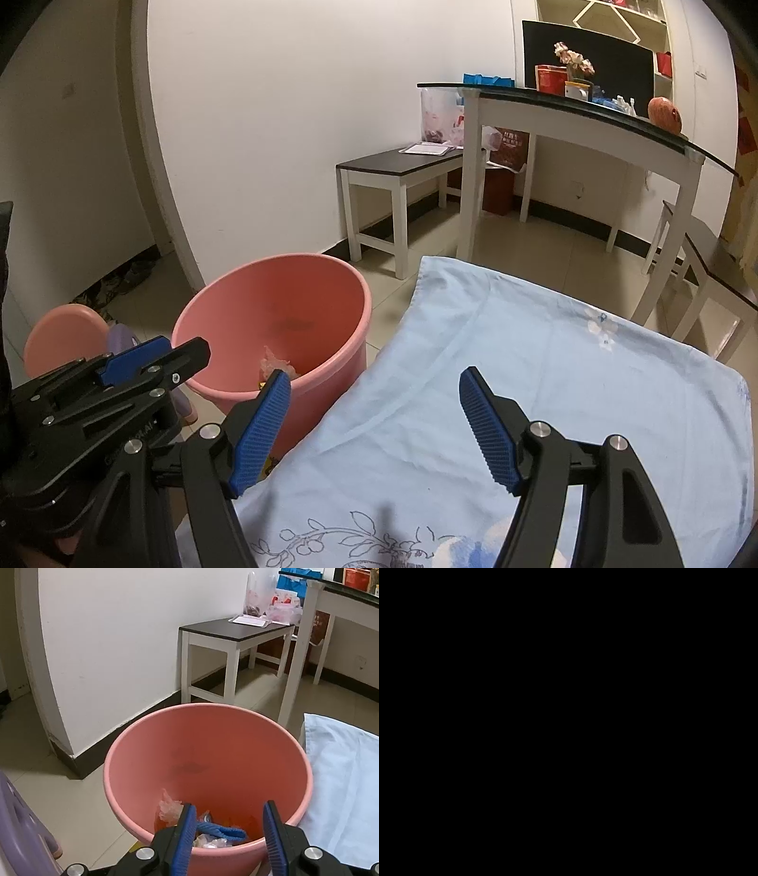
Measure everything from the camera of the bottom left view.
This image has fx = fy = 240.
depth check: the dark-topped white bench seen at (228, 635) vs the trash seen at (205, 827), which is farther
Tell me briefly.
The dark-topped white bench is the more distant one.
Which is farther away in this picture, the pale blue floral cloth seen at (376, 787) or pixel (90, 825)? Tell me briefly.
Pixel (90, 825) is farther.
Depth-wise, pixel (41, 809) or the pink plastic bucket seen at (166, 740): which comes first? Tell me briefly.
Going with the pink plastic bucket seen at (166, 740).
